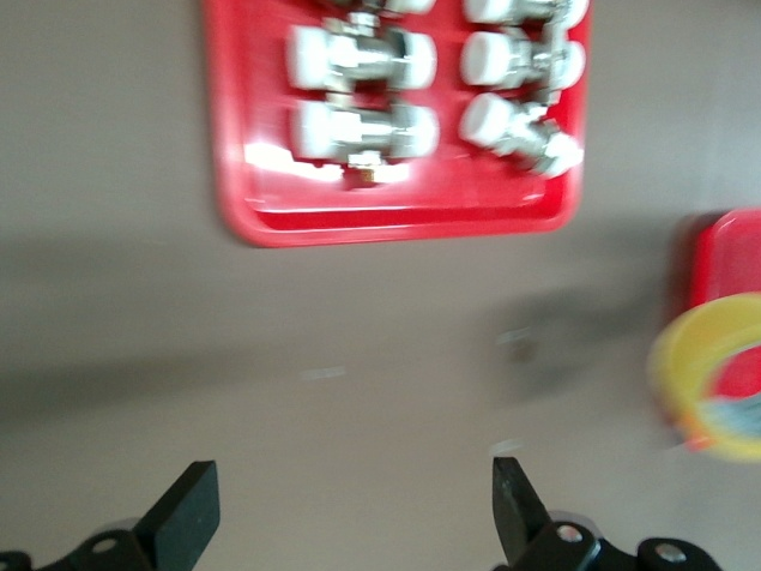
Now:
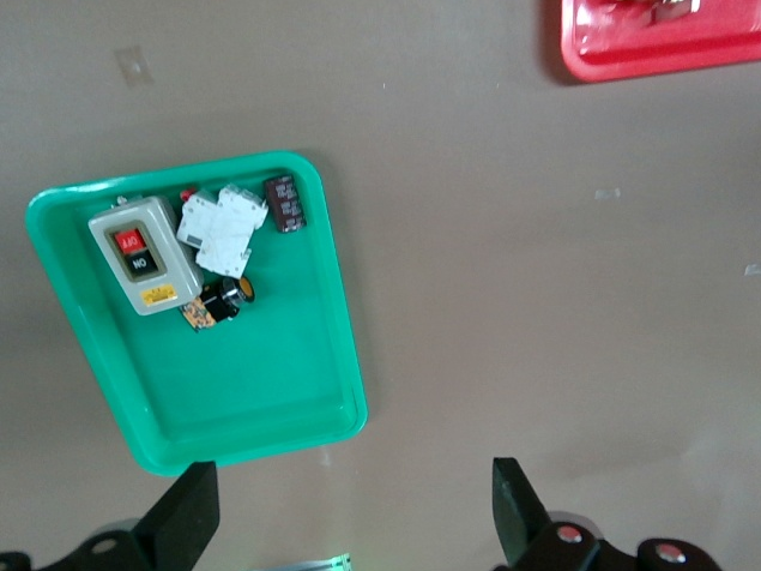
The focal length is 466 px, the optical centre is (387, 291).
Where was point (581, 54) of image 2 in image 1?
[259, 214]
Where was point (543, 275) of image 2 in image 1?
[240, 474]
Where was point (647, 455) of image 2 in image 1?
out of view
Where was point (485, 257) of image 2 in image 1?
[150, 458]
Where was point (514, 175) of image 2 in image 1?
[185, 352]
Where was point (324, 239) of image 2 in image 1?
out of view
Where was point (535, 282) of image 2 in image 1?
[228, 484]
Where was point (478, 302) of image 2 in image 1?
hidden
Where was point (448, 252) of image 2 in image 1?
[87, 456]
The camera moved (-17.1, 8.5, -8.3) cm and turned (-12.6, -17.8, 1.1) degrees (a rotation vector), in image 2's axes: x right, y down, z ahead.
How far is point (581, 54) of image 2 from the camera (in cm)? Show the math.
Same point in image 1: (259, 214)
Lens distortion: small
Without the rotation = (259, 214) rotated by (12.6, 17.8, -1.1) degrees = (402, 108)
Shift in x = 402 - 581 = -179 px
Pixels from centre = 402 - 387 = 15 px
Depth = (focal length * move right - pixels from centre * move ahead) / shift = (466 * (-17.1) - 15 * (-8.3)) / (-179) = (-7968.6 - (-124.5)) / (-179) = -7844.1 / (-179) = 43.8 cm
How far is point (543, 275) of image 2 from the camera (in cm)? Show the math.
Same point in image 1: (240, 474)
Lens distortion: small
Without the rotation = (240, 474) rotated by (12.6, 17.8, -1.1) degrees = (396, 359)
Shift in x = 396 - 543 = -147 px
Pixels from centre = 396 - 387 = 9 px
Depth = (focal length * move right - pixels from centre * move ahead) / shift = (466 * (-17.1) - 9 * (-8.3)) / (-147) = (-7968.6 - (-74.7)) / (-147) = -7893.9 / (-147) = 53.7 cm
